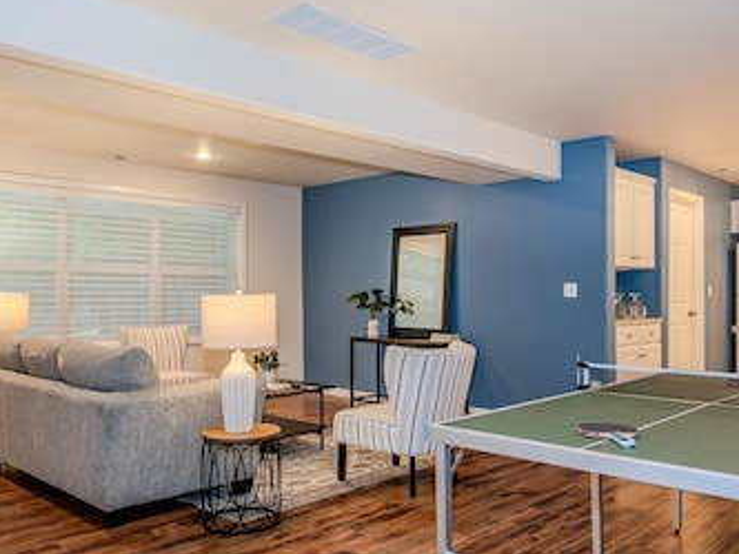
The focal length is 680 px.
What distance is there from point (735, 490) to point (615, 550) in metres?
1.87

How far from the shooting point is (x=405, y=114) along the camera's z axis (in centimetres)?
461

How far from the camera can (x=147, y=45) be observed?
3.33 metres

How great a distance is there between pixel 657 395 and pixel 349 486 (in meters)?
2.05

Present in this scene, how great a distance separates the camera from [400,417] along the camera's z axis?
396 centimetres

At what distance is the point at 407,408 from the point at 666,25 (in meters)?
2.38

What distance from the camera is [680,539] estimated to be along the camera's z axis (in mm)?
3241

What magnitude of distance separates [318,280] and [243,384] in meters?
4.81

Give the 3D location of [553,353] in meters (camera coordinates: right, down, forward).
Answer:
(1.60, 0.68, 5.97)

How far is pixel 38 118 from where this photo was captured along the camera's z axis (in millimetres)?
5064

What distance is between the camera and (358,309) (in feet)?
25.2

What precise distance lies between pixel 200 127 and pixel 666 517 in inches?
133

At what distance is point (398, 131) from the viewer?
4.56m

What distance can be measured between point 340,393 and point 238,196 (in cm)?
253

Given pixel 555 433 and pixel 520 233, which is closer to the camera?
pixel 555 433

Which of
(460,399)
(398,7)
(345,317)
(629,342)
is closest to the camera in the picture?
(398,7)

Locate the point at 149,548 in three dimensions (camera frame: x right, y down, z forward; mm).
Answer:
(-1042, 1292, 3108)

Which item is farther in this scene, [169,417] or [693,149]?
[693,149]

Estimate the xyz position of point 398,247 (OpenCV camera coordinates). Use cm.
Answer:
(30, -29, 731)

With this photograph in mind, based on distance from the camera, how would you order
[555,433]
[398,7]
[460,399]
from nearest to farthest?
1. [555,433]
2. [398,7]
3. [460,399]

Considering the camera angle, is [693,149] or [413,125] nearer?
[413,125]

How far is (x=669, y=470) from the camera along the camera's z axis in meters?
1.58

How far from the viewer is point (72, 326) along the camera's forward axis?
251 inches
